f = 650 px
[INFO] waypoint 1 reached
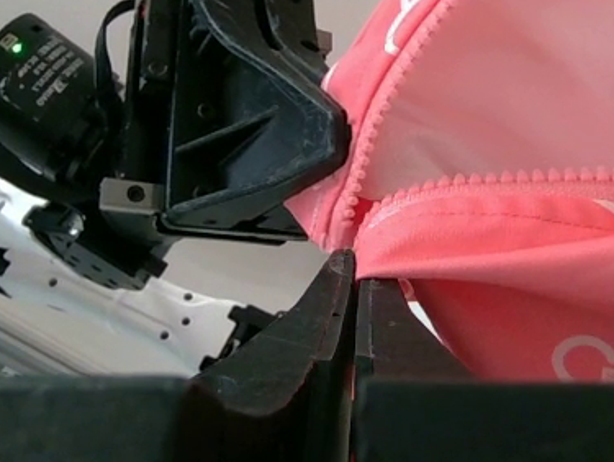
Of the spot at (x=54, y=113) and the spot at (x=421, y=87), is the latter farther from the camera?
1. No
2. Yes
1
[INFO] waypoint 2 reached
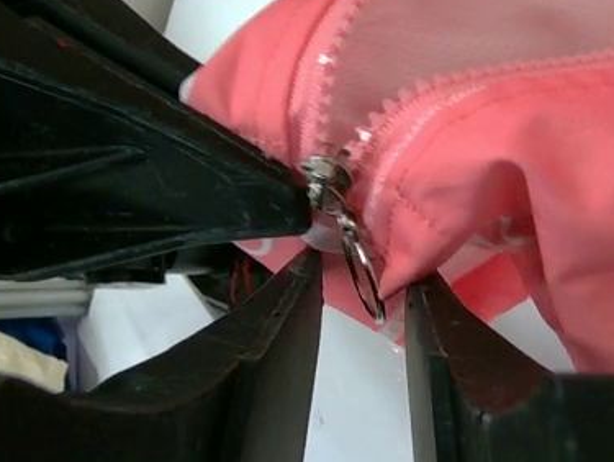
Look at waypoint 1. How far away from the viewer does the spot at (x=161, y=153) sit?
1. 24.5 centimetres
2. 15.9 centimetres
1
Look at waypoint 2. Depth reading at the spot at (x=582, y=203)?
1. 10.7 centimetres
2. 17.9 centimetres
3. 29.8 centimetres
1
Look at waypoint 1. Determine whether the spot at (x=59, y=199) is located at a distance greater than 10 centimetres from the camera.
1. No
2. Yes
2
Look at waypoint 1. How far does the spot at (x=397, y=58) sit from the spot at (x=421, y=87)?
1.0 centimetres
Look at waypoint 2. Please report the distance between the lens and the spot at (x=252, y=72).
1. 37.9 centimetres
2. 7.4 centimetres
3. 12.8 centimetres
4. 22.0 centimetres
3
